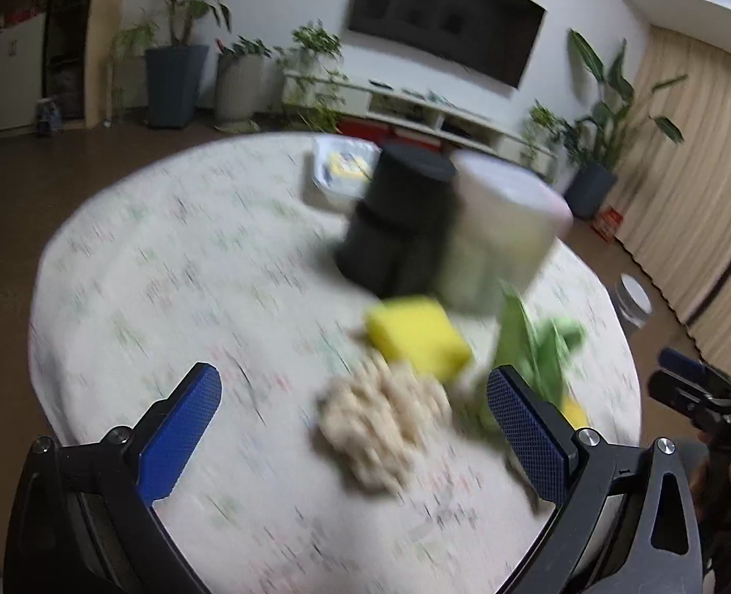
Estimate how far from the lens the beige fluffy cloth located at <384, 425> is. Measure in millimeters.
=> I'd estimate 157 millimeters.
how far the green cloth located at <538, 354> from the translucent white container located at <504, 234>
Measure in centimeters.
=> 10.1 centimeters
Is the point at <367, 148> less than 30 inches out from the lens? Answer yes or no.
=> yes
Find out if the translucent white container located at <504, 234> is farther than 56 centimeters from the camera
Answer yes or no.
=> no
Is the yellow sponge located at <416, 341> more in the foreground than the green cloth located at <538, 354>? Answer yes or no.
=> no
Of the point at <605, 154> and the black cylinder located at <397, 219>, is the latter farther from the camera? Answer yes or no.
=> no
